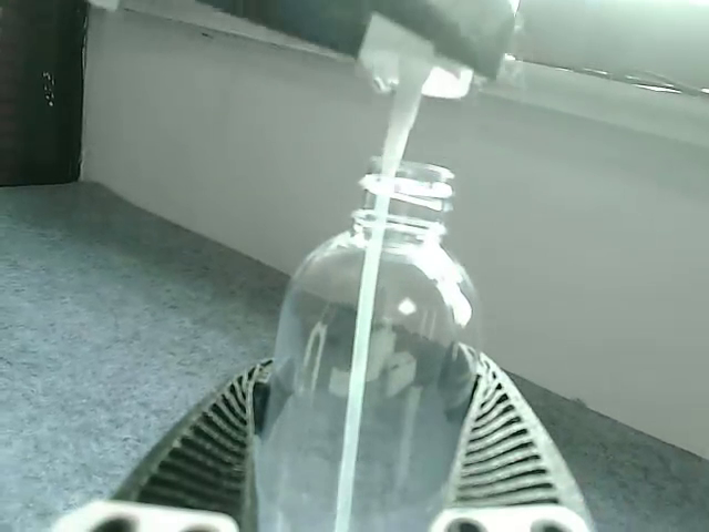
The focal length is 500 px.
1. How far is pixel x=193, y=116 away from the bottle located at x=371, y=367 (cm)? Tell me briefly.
Measured point to point, pixel x=193, y=116 and the bottle located at x=371, y=367 are 58.6 cm apart.
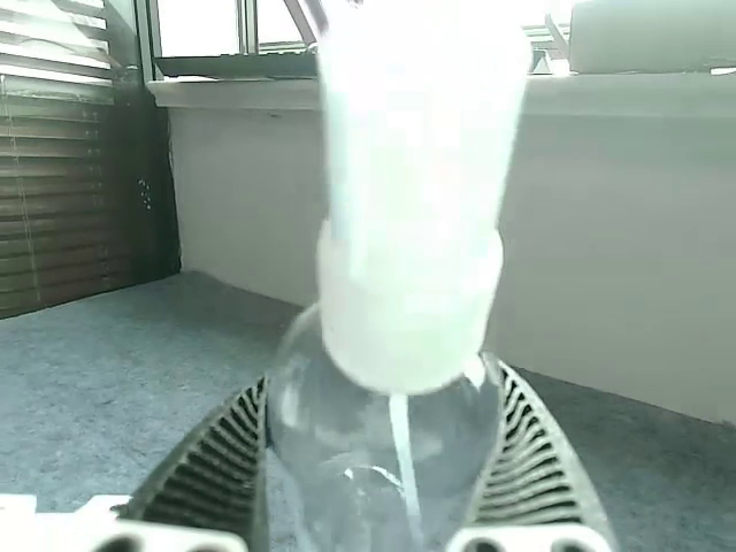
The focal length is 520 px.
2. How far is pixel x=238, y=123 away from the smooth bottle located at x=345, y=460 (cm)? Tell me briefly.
Measured point to point, pixel x=238, y=123 and the smooth bottle located at x=345, y=460 are 69.1 cm apart.
